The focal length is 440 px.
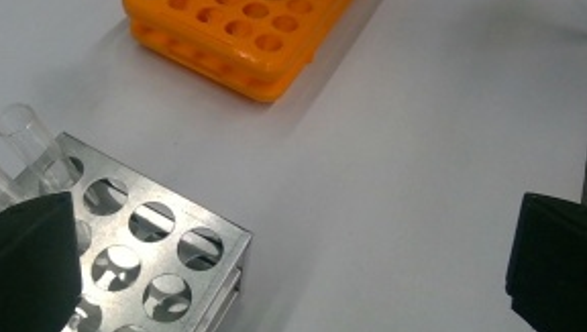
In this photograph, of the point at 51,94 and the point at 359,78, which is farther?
the point at 359,78

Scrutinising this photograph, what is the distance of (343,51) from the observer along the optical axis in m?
0.359

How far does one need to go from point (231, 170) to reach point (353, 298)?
0.108m

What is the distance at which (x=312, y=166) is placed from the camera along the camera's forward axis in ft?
0.967

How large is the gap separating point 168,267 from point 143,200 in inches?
1.27

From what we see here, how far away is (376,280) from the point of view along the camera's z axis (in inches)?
10.20

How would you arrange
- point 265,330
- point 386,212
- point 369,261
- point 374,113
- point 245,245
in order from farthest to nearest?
point 374,113
point 386,212
point 369,261
point 265,330
point 245,245

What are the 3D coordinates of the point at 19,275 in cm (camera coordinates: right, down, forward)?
(-4.2, 1.7, 6.4)

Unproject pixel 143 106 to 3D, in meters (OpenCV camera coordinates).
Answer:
(-0.104, -0.041, 0.298)

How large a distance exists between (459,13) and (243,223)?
0.284m

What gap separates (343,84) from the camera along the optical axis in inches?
13.38

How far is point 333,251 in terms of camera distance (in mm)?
264

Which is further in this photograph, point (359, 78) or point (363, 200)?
point (359, 78)

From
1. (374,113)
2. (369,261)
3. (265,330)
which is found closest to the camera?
(265,330)

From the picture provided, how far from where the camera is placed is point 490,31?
0.400 m

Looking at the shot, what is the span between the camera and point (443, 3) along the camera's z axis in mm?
413

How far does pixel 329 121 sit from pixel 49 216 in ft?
0.846

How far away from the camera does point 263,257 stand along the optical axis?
0.254m

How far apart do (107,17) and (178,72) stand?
0.271 ft

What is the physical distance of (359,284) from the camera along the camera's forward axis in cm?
25.6

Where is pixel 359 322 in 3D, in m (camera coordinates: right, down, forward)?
(0.036, 0.086, 0.244)

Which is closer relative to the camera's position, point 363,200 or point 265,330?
point 265,330

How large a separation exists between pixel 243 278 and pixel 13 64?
23.3 centimetres
